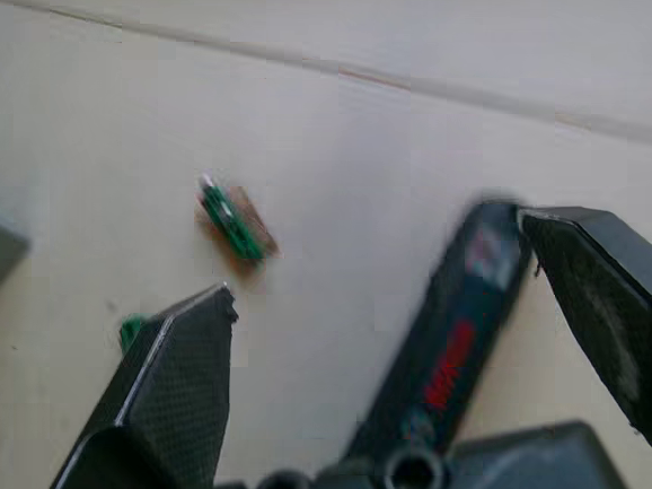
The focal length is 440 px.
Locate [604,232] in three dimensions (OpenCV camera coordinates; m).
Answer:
(0.046, -0.002, 0.071)

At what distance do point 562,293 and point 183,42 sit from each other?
29.4 cm

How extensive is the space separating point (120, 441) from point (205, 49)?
0.278 m

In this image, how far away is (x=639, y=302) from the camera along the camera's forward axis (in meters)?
0.060

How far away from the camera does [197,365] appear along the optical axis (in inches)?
3.30

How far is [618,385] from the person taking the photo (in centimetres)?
7.0

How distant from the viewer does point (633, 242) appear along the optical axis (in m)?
0.068

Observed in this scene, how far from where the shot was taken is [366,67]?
266 mm

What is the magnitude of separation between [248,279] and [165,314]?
130 millimetres

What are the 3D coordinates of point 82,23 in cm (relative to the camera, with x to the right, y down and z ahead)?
(-18.6, -16.9, 33.4)

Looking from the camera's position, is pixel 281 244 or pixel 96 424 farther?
pixel 281 244

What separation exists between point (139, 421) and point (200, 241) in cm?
17.0

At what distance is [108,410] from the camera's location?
0.065m

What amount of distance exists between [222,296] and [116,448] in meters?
0.045

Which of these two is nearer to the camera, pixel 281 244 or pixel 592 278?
pixel 592 278

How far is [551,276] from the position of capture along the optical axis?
89 mm

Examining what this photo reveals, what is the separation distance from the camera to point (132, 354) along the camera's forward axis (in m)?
0.075

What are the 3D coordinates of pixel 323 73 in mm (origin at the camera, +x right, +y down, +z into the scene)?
(-2, -104, 266)

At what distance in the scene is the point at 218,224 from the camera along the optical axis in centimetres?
22.5

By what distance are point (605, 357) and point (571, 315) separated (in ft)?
0.038
